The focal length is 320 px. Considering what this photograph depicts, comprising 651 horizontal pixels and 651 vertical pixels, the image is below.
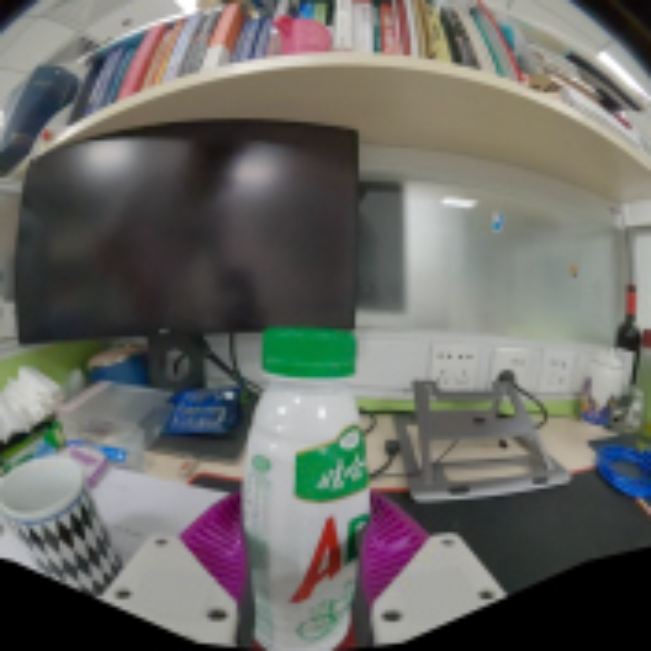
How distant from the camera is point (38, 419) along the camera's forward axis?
0.299 meters

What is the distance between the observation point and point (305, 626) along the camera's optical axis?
90 millimetres

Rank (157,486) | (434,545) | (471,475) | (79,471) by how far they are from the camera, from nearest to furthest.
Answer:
(434,545), (79,471), (157,486), (471,475)

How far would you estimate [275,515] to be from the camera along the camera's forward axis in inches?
3.65

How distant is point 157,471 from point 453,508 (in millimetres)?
354

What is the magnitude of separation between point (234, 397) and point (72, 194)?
45.4 cm

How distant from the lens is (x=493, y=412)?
0.456 meters

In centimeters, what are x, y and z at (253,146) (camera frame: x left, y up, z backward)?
(10.6, 28.6, -44.4)

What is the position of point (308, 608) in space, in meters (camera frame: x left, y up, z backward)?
(0.004, -0.111, -0.090)

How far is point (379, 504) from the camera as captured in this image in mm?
114

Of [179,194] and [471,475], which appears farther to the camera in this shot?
[179,194]

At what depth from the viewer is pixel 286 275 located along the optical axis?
18.74 inches

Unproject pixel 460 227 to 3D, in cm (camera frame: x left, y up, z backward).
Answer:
(-27.9, 20.7, -60.6)

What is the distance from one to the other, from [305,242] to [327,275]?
6.0 cm

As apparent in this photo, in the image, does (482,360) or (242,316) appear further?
(482,360)

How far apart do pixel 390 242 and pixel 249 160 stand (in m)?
0.305

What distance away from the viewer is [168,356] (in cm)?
50.7

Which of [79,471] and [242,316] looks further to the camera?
[242,316]

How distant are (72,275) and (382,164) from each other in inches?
23.77

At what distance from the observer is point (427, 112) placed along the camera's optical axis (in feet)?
1.465

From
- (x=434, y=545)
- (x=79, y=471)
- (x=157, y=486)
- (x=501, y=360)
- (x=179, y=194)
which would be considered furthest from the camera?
(x=501, y=360)

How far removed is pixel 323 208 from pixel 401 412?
1.198 ft

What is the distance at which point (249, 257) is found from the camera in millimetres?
462
